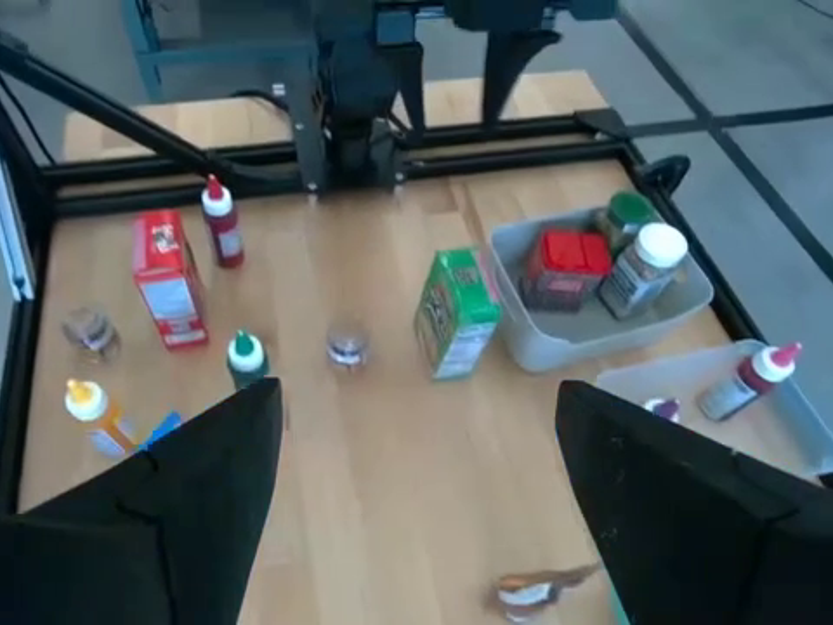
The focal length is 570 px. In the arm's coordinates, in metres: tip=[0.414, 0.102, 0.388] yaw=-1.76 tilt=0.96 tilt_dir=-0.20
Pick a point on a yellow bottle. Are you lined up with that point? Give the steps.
Yellow bottle: pixel (91, 407)
Where the gripper would land if lowered straight down: (373, 622)
Offset right in the image: about -0.219 m
Offset up in the image: about 0.133 m
Image right, in the arm's axes = (cos(yaw), sin(yaw)) = (cos(-1.76), sin(-1.76)) = (-0.188, -0.982)
Image up, in the arm's axes = (-sin(yaw), cos(yaw)) = (0.982, -0.188)
Move = offset right * image right + offset up * image up = -0.219 * (-0.188, -0.982) + 0.133 * (0.982, -0.188) = (0.172, 0.190) m
New position = tip + move = (0.414, 0.102) + (0.172, 0.190) = (0.586, 0.292) m
Length of the move = sqrt(0.172^2 + 0.190^2) = 0.256 m
Lined up (within 0.02 m)? 0.256 >= 0.02, so no
